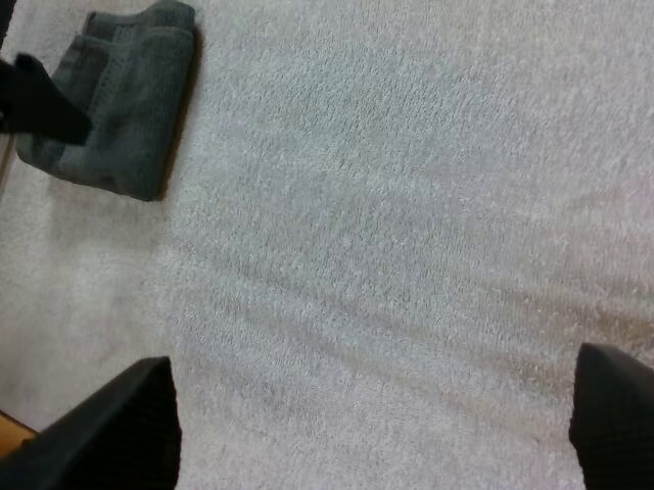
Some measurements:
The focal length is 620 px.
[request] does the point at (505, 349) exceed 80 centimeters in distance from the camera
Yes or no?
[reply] no
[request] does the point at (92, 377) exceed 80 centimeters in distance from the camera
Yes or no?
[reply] no
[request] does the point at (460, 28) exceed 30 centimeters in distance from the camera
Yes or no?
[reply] yes
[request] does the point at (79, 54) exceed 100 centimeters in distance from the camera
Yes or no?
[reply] no
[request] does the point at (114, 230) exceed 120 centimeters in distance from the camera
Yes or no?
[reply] no
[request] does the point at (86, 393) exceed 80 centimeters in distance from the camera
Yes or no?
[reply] no
